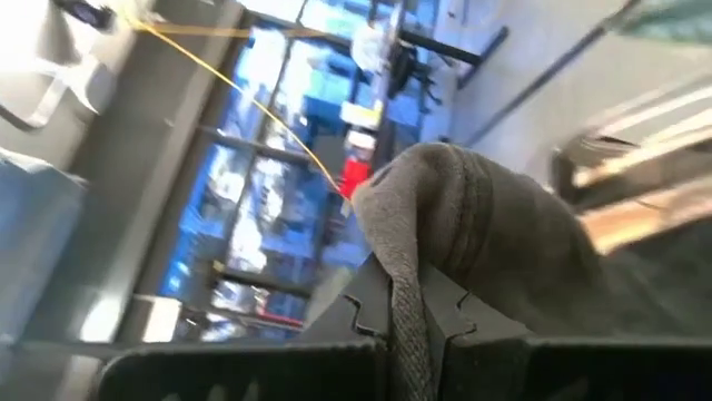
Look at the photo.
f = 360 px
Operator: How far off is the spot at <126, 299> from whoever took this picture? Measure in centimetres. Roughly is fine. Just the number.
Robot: 279
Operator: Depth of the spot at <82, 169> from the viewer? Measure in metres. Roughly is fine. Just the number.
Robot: 2.92
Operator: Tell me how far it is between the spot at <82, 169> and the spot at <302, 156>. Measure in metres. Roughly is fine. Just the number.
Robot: 1.80
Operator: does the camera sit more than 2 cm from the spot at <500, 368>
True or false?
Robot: True
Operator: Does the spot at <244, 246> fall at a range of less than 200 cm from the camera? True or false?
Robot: False
